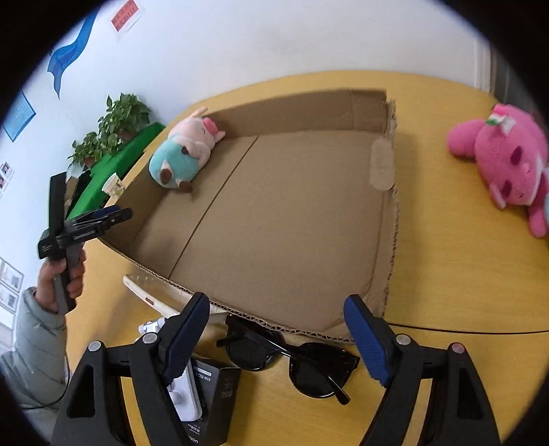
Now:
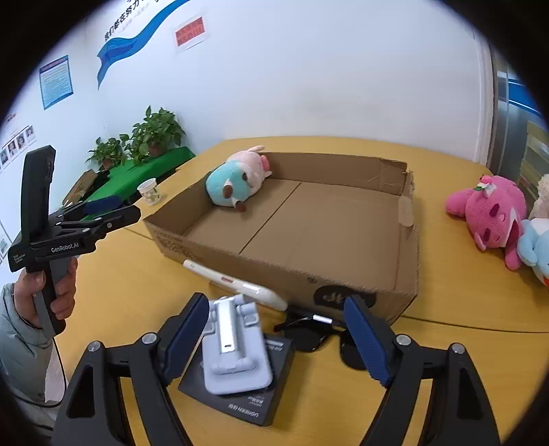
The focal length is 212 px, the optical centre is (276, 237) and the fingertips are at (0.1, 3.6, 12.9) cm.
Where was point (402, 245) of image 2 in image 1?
[384, 213]
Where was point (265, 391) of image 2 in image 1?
[200, 421]
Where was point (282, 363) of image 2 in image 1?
[213, 392]
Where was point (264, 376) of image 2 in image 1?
[192, 411]
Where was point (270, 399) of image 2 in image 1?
[205, 429]
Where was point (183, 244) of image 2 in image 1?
[131, 249]
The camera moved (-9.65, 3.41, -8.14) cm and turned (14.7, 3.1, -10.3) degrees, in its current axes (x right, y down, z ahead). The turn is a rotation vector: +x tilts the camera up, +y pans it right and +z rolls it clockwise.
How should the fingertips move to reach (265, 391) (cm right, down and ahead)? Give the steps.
Match in image 1: (200, 421)
Lens distortion: too large to triangulate
Depth ~ 16.0 cm
Right of the camera ~ -1.0 cm
Down from the camera ~ 14.4 cm
From the fingertips = (right, down, depth) - fingertips = (-1.0, 14.4, 16.0) - (0.1, 3.6, 12.9) = (-1.1, 10.8, 3.1) cm
Is that point where the fingertips would close? no
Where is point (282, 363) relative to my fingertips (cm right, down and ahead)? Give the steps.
Match in image 1: (213, 392)
Lens distortion: too large to triangulate
Depth ~ 18.2 cm
Right of the camera ~ 0.6 cm
Down from the camera ~ 12.4 cm
From the fingertips = (right, down, depth) - fingertips = (0.6, 12.4, 18.2) - (0.1, 3.6, 12.9) = (0.5, 8.8, 5.3) cm
Is that point where the fingertips would close? no
